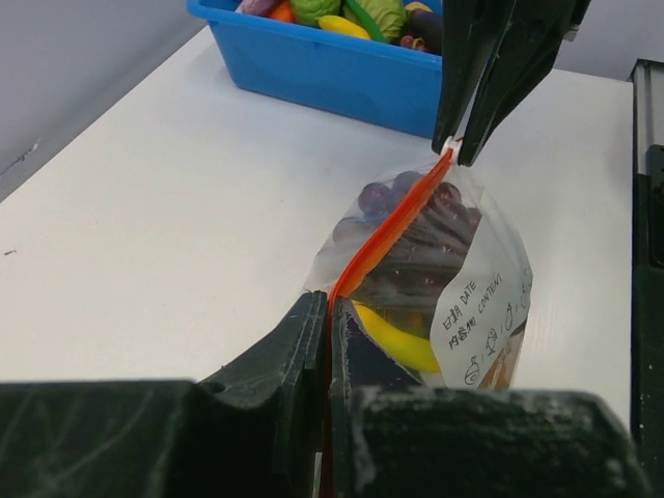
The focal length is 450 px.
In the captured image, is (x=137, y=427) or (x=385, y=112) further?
(x=385, y=112)

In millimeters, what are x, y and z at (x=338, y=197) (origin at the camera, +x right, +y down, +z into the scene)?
(8, -60, 527)

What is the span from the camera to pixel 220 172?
0.56 meters

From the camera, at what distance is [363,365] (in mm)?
87

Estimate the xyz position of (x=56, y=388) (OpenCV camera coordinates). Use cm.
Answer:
(-2.1, 1.1, 3.4)

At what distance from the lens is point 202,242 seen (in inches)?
19.42

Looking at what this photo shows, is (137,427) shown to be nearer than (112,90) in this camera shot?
Yes

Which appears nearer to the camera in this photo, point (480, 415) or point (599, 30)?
point (480, 415)

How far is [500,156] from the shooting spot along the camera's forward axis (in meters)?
0.56

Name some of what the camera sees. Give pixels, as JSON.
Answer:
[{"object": "yellow banana", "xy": [400, 342]}]

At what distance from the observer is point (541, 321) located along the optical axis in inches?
16.48

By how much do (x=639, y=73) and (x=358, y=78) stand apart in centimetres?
45.2

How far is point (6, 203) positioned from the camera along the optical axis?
0.54 m

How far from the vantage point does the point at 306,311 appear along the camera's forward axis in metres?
0.12

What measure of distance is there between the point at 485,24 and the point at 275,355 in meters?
0.21

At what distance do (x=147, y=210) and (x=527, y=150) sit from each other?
470 millimetres

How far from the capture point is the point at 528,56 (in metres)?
0.22

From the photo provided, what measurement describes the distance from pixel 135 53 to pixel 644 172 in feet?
2.44
